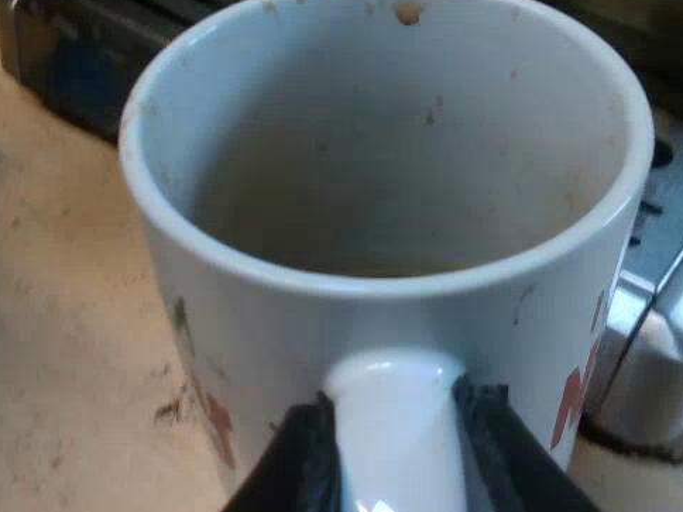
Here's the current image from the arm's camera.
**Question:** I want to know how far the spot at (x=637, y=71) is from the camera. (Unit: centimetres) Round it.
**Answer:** 33 cm.

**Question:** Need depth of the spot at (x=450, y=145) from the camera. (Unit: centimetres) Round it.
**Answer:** 18 cm.

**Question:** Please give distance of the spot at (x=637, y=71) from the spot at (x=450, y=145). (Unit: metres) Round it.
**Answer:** 0.19 m.

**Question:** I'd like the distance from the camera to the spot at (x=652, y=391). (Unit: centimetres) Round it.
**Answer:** 26 cm.

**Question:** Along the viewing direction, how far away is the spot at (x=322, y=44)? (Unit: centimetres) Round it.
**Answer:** 16 cm.

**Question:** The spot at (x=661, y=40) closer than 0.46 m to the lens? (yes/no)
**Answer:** Yes.

